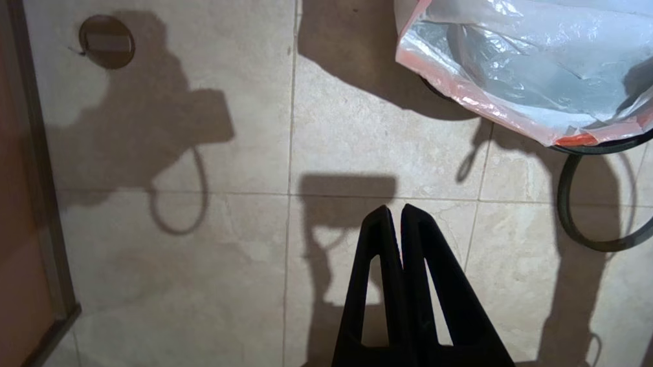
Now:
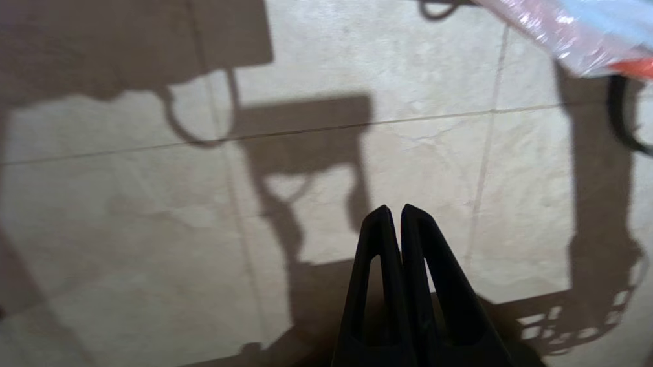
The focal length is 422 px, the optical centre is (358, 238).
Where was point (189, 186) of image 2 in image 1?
[258, 226]
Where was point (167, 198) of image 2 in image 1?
[240, 233]
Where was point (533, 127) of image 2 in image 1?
[506, 216]
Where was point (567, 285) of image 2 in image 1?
[535, 356]
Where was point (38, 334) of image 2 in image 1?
[99, 338]
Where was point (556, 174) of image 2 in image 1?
[523, 254]
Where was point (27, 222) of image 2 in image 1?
[133, 237]
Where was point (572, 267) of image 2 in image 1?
[539, 338]
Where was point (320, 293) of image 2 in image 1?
[335, 333]
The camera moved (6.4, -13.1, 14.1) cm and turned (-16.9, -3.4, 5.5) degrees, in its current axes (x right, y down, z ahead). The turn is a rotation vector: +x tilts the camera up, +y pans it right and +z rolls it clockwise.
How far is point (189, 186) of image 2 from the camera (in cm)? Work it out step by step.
Match in image 1: (258, 226)
Lens distortion: small
With the camera's turn undone = (258, 226) rotated by (16.9, 3.4, -5.5) degrees = (273, 107)
Shift in x = 273 - 189 = 84 px
Pixels from centre = 273 - 358 = -85 px
Depth = (focal length * move right - pixels from centre * move ahead) / shift = (422 * 6.4 - (-85) * 14.1) / 84 = (2700.8 - (-1198.5)) / 84 = 3899.3 / 84 = 46.4 cm
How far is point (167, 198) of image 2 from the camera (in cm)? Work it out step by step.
Match in image 1: (240, 233)
Lens distortion: small
With the camera's turn undone = (240, 233) rotated by (16.9, 3.4, -5.5) degrees = (256, 116)
Shift in x = 256 - 167 = 89 px
Pixels from centre = 256 - 358 = -102 px
Depth = (focal length * move right - pixels from centre * move ahead) / shift = (422 * 6.4 - (-102) * 14.1) / 89 = (2700.8 - (-1438.2)) / 89 = 4139 / 89 = 46.5 cm
